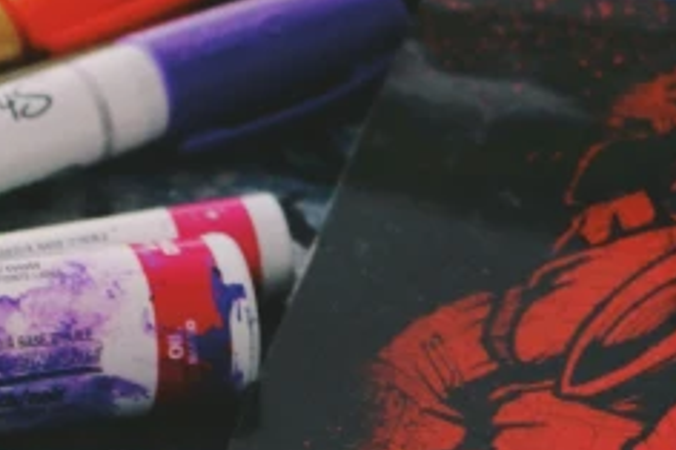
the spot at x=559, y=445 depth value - 21.2 inches
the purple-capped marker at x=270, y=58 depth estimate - 24.0 inches
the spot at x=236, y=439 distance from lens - 21.4 inches
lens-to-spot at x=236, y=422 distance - 21.6 inches
